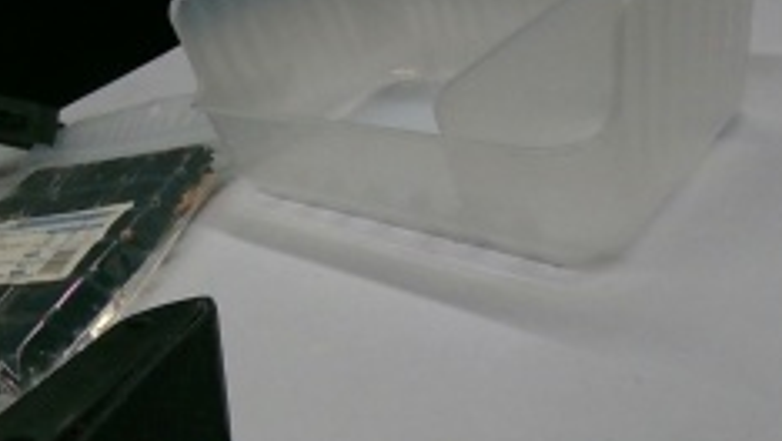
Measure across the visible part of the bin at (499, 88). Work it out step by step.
Actual size ≈ 24.6 cm
Edge pixels: (198, 85), (743, 85)
Size in the image = 743 - 198 = 545 px
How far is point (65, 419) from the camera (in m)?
0.07
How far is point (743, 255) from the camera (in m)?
0.24
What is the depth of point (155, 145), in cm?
45.2
